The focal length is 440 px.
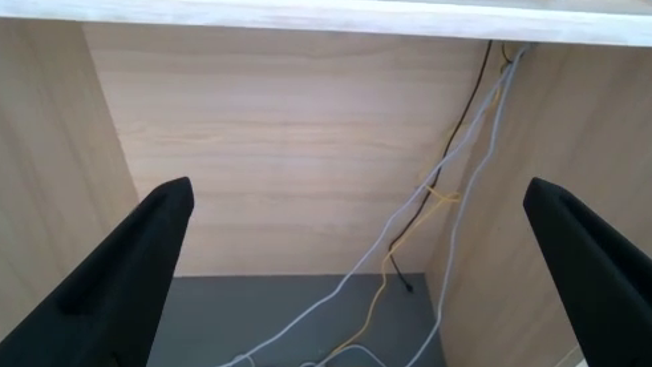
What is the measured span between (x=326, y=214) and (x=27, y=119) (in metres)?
0.670

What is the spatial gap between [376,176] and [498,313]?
15.49 inches

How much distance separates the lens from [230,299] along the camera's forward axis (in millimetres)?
1207

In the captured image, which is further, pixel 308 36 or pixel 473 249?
pixel 473 249

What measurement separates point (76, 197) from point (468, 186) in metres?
0.784

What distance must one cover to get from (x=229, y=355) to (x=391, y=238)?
1.691ft

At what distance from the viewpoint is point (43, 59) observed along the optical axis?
2.139 ft

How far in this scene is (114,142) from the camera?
2.985 feet

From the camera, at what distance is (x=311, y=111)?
914 mm

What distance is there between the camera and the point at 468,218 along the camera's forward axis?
100.9 cm

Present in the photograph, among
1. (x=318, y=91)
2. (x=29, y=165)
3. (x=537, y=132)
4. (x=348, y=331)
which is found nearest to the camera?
(x=29, y=165)

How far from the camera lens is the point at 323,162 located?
1.004 m

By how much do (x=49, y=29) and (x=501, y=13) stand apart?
68.0 centimetres

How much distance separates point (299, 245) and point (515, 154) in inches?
23.64

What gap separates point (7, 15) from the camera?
9.05 inches

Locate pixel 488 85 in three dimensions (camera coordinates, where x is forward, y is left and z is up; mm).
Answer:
(862, -313, 186)

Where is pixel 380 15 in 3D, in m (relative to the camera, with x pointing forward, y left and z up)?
(0.235, -0.029, 0.086)

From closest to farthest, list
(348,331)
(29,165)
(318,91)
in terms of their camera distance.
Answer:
(29,165), (318,91), (348,331)

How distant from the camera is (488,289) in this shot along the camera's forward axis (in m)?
0.904

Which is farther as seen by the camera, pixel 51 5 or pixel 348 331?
pixel 348 331

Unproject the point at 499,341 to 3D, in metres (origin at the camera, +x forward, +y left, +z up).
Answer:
(0.854, -0.344, -0.311)

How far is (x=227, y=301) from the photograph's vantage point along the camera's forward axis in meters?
1.203

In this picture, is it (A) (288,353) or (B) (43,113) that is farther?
(A) (288,353)
